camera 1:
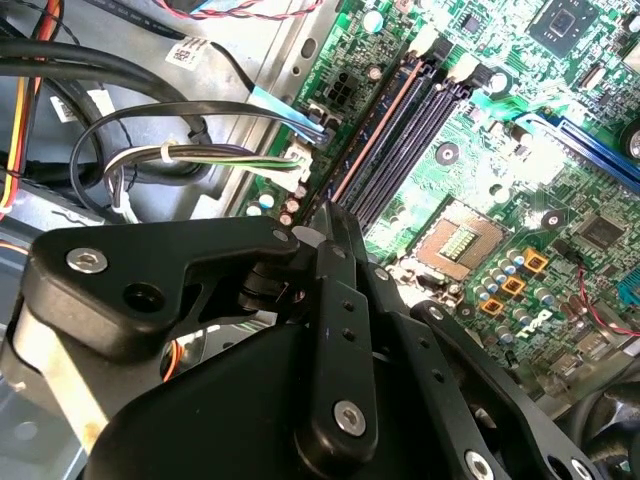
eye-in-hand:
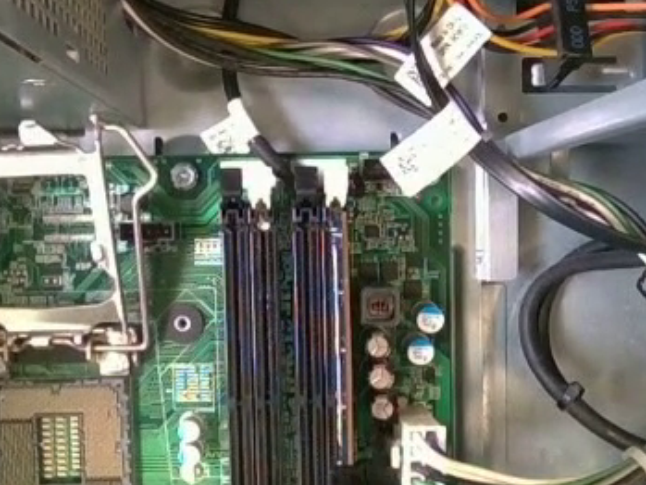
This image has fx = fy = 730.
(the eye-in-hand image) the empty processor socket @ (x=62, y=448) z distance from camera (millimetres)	216
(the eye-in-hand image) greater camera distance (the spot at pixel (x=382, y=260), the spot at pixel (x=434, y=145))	spot at pixel (x=382, y=260)
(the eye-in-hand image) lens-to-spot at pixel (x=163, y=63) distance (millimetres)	224
